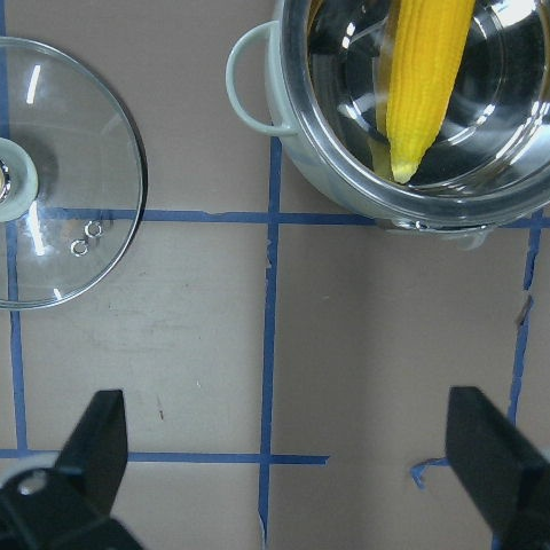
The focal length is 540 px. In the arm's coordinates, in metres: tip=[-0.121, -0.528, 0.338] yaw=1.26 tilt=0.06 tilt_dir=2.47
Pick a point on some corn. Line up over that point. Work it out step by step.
Corn: pixel (432, 31)
Spot straight below the gripper: (259, 260)
Error right in the image ≈ 0.117 m
Error up in the image ≈ 0.170 m
Image right, in the arm's axes = (cos(yaw), sin(yaw)) = (cos(1.26), sin(1.26)) = (0.306, 0.952)
Image up, in the arm's axes = (-sin(yaw), cos(yaw)) = (-0.952, 0.306)
Move = error right · image right + error up · image up = 0.117 · (0.306, 0.952) + 0.170 · (-0.952, 0.306) = (-0.126, 0.163) m
New position = tip + move = (-0.121, -0.528) + (-0.126, 0.163) = (-0.247, -0.365) m
Length of the move = √((-0.126)² + 0.163²) = 0.206 m
Already lined up (within 0.02 m)? 0.206 ≥ 0.02, so no
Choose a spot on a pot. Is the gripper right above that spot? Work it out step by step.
Pot: pixel (518, 142)
Spot straight below the gripper: (259, 260)
Error right in the image ≈ 0.200 m
Error up in the image ≈ 0.098 m
Image right, in the arm's axes = (cos(yaw), sin(yaw)) = (cos(1.26), sin(1.26)) = (0.306, 0.952)
Image up, in the arm's axes = (-sin(yaw), cos(yaw)) = (-0.952, 0.306)
Move = error right · image right + error up · image up = 0.200 · (0.306, 0.952) + 0.098 · (-0.952, 0.306) = (-0.032, 0.220) m
New position = tip + move = (-0.121, -0.528) + (-0.032, 0.220) = (-0.153, -0.308) m
Length of the move = √((-0.032)² + 0.220²) = 0.222 m
Lined up (within 0.02 m)? 0.222 ≥ 0.02, so no
